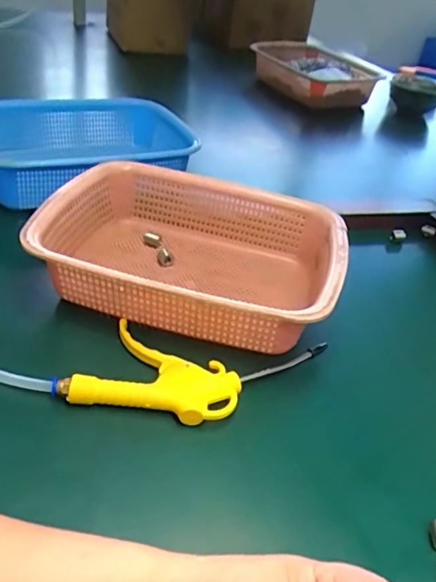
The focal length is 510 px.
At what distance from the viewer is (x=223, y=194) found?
0.588m

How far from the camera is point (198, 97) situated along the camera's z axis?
1110mm

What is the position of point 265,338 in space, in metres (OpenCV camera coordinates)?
(0.042, 0.042, 0.451)

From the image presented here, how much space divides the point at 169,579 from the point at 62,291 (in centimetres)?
29.9

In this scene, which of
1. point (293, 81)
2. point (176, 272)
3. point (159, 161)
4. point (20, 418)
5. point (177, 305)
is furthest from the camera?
point (293, 81)

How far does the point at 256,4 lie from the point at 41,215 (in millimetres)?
933

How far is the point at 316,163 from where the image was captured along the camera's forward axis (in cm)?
115.4

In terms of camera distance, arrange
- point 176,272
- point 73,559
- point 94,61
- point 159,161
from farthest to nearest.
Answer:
point 94,61, point 159,161, point 176,272, point 73,559

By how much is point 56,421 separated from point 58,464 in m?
0.034

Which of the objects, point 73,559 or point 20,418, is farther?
point 20,418

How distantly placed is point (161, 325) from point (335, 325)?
17.3cm

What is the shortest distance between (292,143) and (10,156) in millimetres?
561

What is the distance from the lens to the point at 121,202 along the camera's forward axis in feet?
1.990

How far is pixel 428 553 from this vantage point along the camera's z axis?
0.355 meters

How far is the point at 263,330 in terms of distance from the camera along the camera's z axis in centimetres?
44.3

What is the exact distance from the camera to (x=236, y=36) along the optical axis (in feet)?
4.089

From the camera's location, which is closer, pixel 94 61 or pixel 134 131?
pixel 134 131

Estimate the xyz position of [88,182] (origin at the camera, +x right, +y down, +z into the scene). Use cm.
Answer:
(-14.1, -11.8, 56.0)

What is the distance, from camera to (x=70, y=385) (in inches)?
16.08

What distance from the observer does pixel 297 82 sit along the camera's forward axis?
1021 millimetres

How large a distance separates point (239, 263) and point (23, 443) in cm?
29.1

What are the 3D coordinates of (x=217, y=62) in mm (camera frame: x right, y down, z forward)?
(-1, -483, 1084)

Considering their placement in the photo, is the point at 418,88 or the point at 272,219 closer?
the point at 272,219
